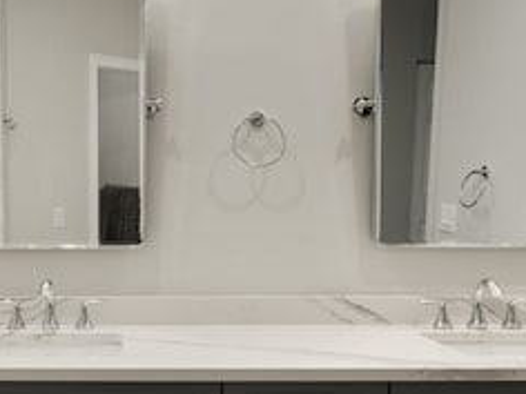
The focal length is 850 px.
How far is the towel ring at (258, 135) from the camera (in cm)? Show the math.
Opposite edges: (258, 109), (258, 169)
Actual size ≈ 17.9 cm
Size in the image = 169 - 109 = 60 px
Distance = focal length · actual size / size in the image = 850 · 17.9 / 60 = 253.6 cm
